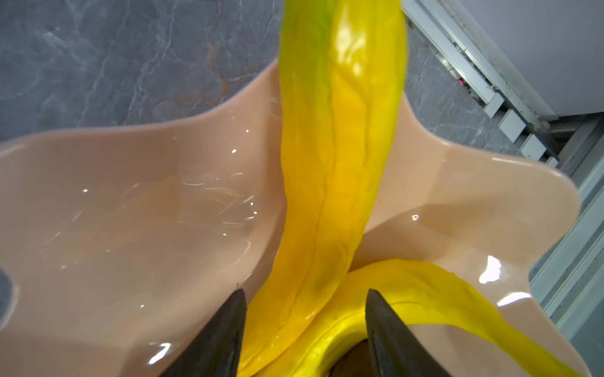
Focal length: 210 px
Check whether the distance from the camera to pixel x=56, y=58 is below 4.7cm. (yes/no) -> no
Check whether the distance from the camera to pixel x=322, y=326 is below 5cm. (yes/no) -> no
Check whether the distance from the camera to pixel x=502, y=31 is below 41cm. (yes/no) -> yes
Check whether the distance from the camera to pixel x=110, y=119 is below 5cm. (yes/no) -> no
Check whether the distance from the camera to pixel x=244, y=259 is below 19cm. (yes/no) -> yes
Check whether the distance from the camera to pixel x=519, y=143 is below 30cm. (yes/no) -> yes
